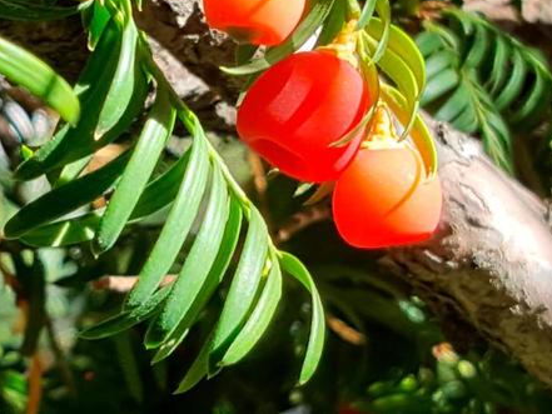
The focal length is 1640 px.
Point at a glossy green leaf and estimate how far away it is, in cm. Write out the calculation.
Position in the image: (194, 263)
Edge pixels: (158, 347), (222, 173)
Size in pixels = √((222 - 158)² + (347 - 173)²) = 185 px
Physical size ≈ 1.6 cm
Distance = focal length × physical size / size in pixels = 1640 × 1.6 / 185 = 14.2 cm
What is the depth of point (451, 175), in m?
0.196
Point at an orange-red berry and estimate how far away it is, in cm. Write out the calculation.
Position in the image: (306, 115)
Edge pixels: (272, 163), (343, 60)
Size in pixels = √((343 - 272)² + (163 - 60)²) = 125 px
Physical size ≈ 1.1 cm
Distance = focal length × physical size / size in pixels = 1640 × 1.1 / 125 = 14.4 cm
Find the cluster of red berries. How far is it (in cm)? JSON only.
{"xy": [318, 109], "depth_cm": 13.9}
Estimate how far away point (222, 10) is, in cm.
14.0
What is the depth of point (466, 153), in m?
0.198
